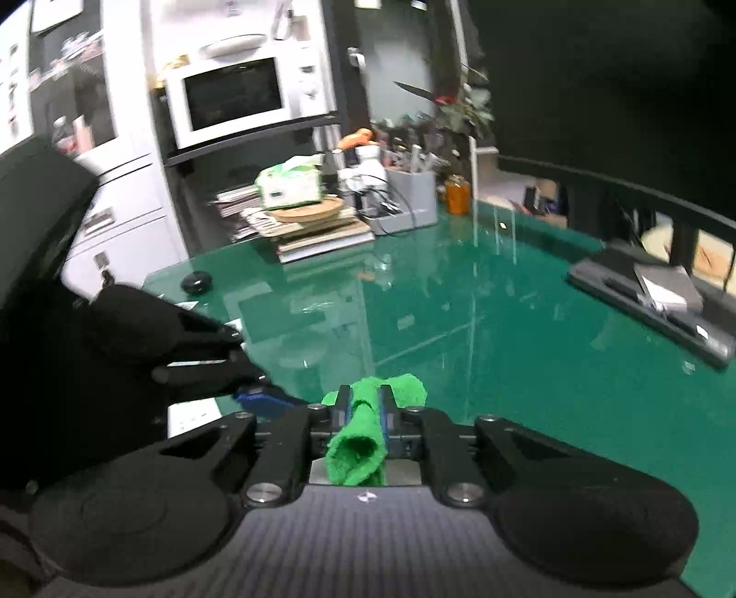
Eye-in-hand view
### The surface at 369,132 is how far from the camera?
0.613 meters

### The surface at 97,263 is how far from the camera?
0.707 meters

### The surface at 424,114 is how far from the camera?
1.242 meters

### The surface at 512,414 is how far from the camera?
0.216 meters

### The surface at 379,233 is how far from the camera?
0.542 meters

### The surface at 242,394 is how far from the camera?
0.153 meters

